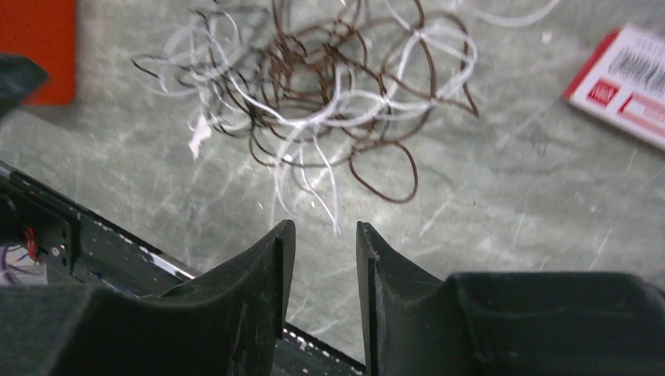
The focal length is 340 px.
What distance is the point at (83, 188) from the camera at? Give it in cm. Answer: approx. 34.5 cm
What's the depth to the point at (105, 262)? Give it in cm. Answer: approx. 35.8 cm
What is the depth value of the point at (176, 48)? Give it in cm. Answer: approx. 26.2 cm
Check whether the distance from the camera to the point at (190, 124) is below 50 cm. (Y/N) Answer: Y
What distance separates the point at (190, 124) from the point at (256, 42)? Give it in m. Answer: approx. 0.089 m
